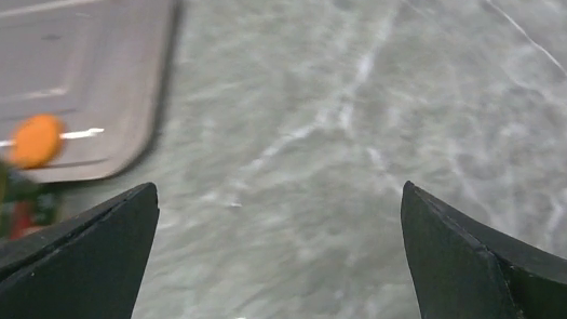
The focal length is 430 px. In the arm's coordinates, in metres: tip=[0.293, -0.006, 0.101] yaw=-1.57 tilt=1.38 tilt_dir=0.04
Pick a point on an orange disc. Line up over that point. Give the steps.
Orange disc: at (37, 141)
Where the gripper would land: (321, 263)
Error right in the picture ≈ -0.208 m
Error up in the picture ≈ 0.095 m
Picture right, in the arm's axes = (cos(yaw), sin(yaw)) = (cos(-1.57), sin(-1.57)) = (0.001, -1.000)
Picture up, in the arm's axes = (-sin(yaw), cos(yaw)) = (1.000, 0.001)
Move = error right × picture right + error up × picture up = -0.208 × (0.001, -1.000) + 0.095 × (1.000, 0.001) = (0.095, 0.208) m
New position = tip + move = (0.293, -0.006) + (0.095, 0.208) = (0.388, 0.202) m
Length of the move = √(0.095² + 0.208²) = 0.229 m
Lined up before moving (within 0.02 m)? 0.229 ≥ 0.02, so no
